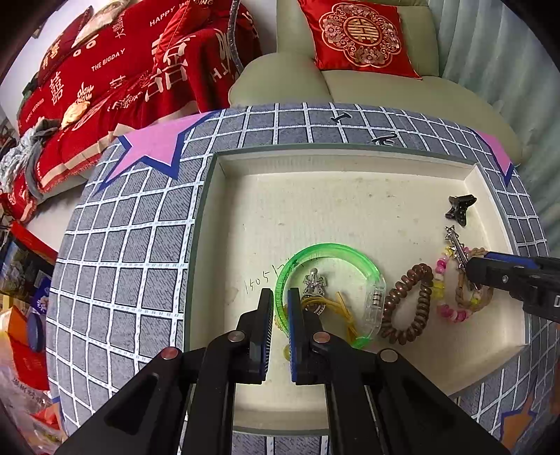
In this image, the depth of the point at x=264, y=278 is roughly 6 inches.
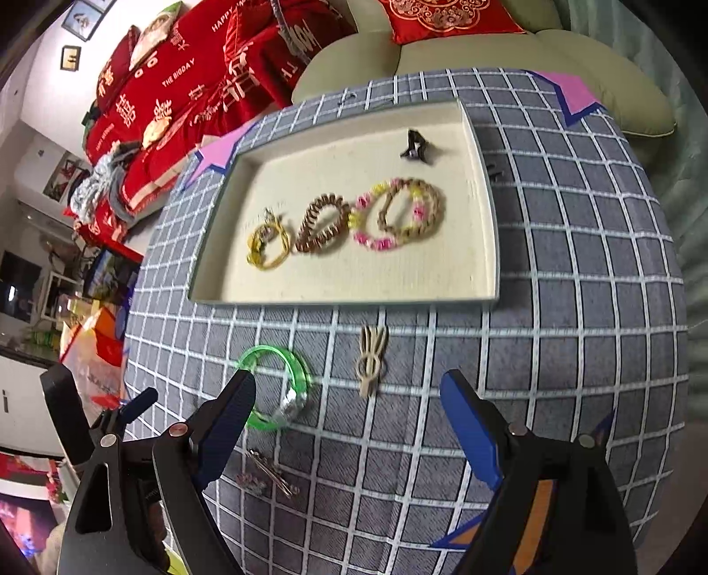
In this image, the depth of the point at x=419, y=82 is roughly 11 inches.
